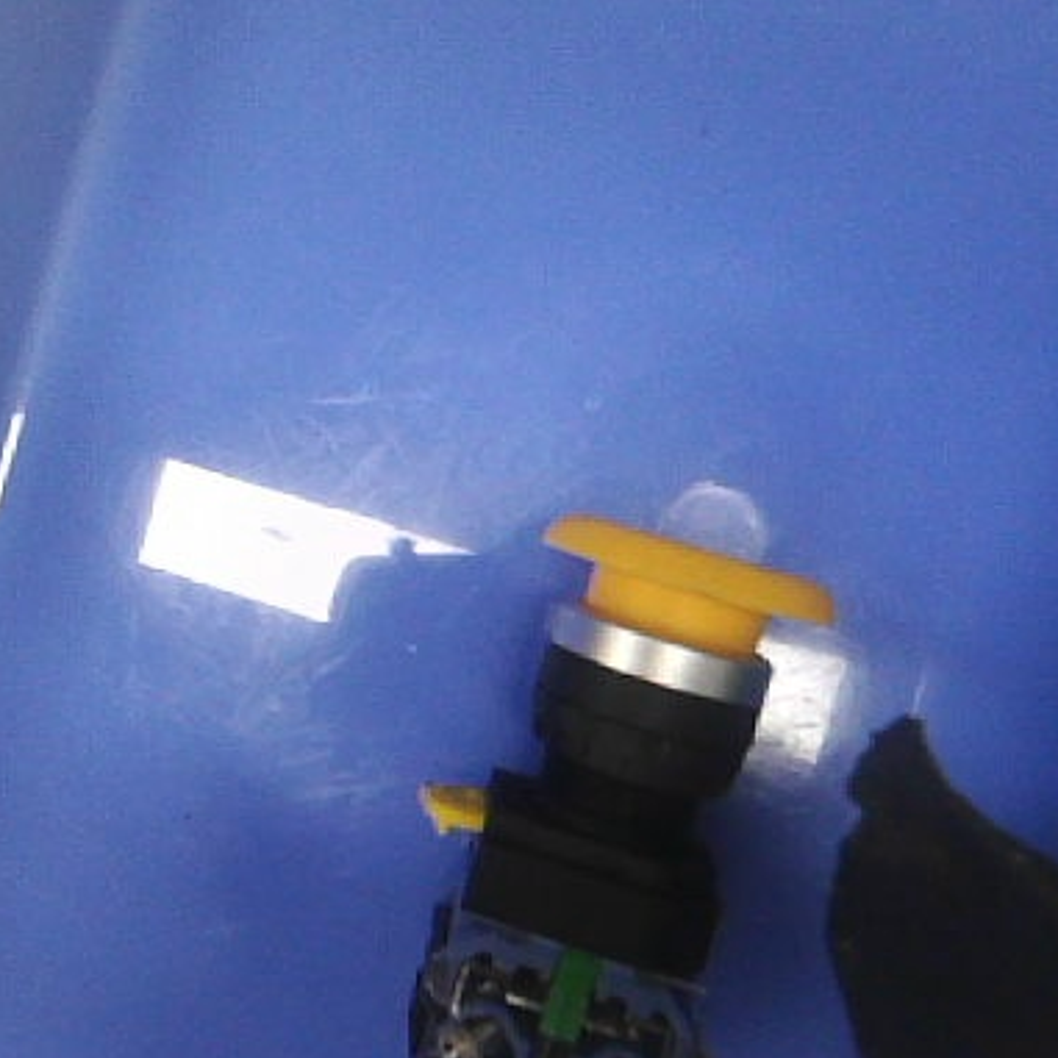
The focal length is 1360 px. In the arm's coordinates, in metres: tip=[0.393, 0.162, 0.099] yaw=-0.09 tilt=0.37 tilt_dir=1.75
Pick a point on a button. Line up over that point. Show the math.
Button: pixel (609, 809)
Going straight down, the gripper lands at: (416, 815)
Gap right in the image ≈ 0.025 m
Gap up in the image ≈ 0.006 m
Image right, in the arm's axes = (cos(yaw), sin(yaw)) = (cos(-0.09), sin(-0.09)) = (0.996, -0.090)
Image up, in the arm's axes = (-sin(yaw), cos(yaw)) = (0.090, 0.996)
Move = gap right × image right + gap up × image up = 0.025 × (0.996, -0.090) + 0.006 × (0.090, 0.996) = (0.025, 0.004) m
New position = tip + move = (0.393, 0.162) + (0.025, 0.004) = (0.418, 0.166) m
Distance to move = √(0.025² + 0.004²) = 0.025 m
Lined up before the move (within 0.02 m)? 0.025 ≥ 0.02, so no
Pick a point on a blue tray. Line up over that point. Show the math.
Blue tray: pixel (320, 309)
Going straight down, the gripper lands at: (416, 815)
Gap right in the image ≈ -0.017 m
Gap up in the image ≈ 0.073 m
Image right, in the arm's axes = (cos(yaw), sin(yaw)) = (cos(-0.09), sin(-0.09)) = (0.996, -0.090)
Image up, in the arm's axes = (-sin(yaw), cos(yaw)) = (0.090, 0.996)
Move = gap right × image right + gap up × image up = -0.017 × (0.996, -0.090) + 0.073 × (0.090, 0.996) = (-0.010, 0.074) m
New position = tip + move = (0.393, 0.162) + (-0.010, 0.074) = (0.383, 0.236) m
Distance to move = √((-0.010)² + 0.074²) = 0.075 m
Lined up before the move (within 0.02 m)? 0.075 ≥ 0.02, so no
